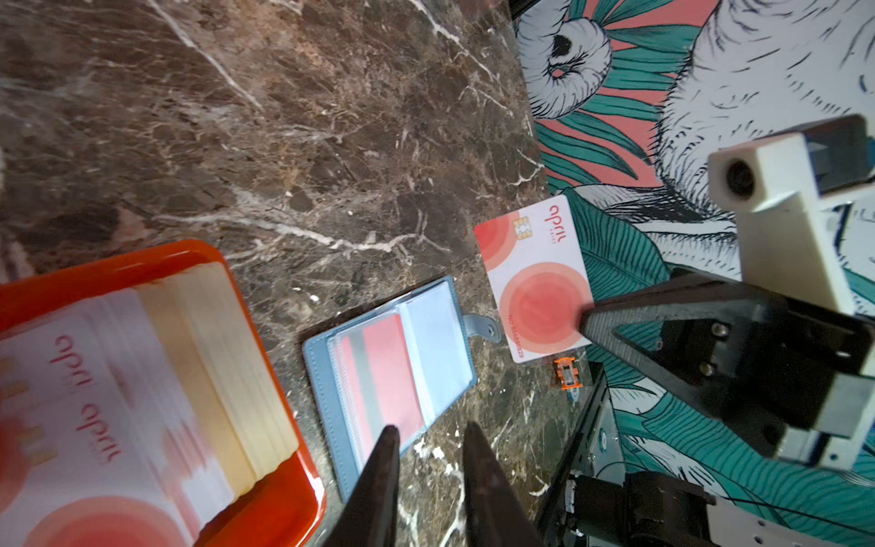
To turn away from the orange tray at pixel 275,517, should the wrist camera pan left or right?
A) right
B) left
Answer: A
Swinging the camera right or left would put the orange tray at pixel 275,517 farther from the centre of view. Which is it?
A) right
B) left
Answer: A
